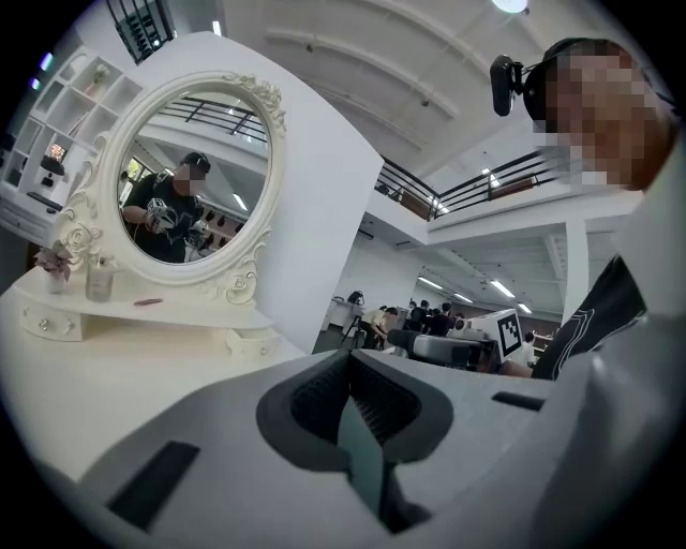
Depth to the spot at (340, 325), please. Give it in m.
Close to 3.838 metres.
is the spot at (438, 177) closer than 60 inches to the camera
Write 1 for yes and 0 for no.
0
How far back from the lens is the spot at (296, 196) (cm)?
80.7 centimetres or so.
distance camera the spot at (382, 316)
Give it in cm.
304.8 centimetres, roughly.
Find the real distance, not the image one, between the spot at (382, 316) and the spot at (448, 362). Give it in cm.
Straight line: 304.2 centimetres.
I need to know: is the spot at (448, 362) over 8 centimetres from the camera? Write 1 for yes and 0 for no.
1
